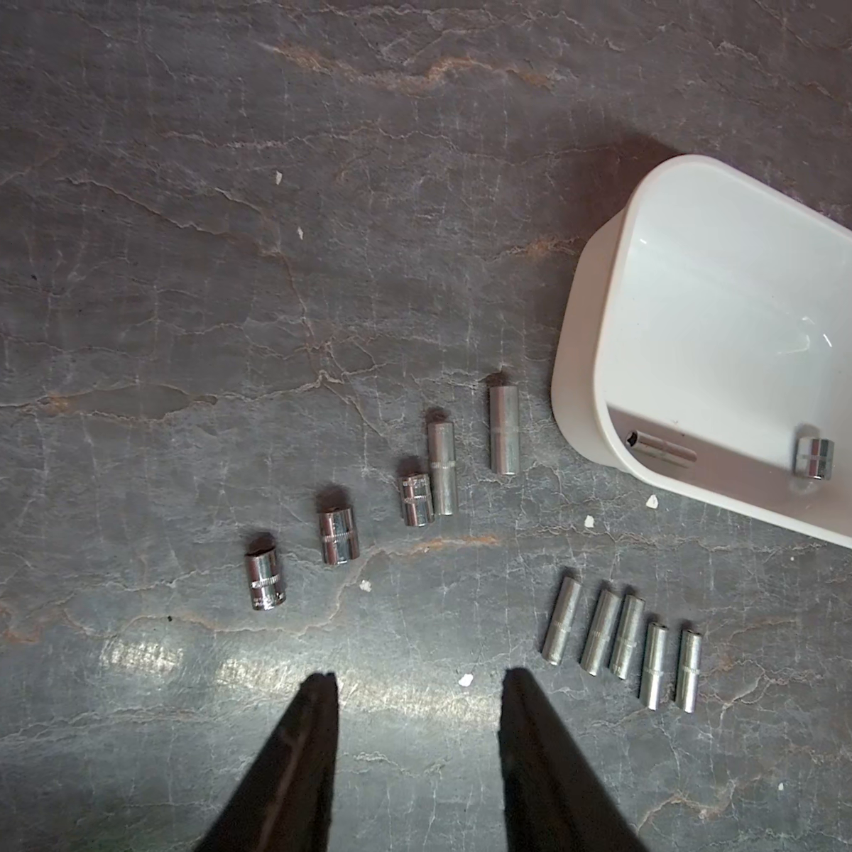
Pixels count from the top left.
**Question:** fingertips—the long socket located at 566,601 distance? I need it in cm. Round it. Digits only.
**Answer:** 22

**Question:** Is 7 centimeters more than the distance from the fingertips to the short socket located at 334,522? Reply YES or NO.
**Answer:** NO

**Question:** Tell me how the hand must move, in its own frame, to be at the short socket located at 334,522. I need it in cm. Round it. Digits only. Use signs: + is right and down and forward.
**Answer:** (-4, 6, 13)

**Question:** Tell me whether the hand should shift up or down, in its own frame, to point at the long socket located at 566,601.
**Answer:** down

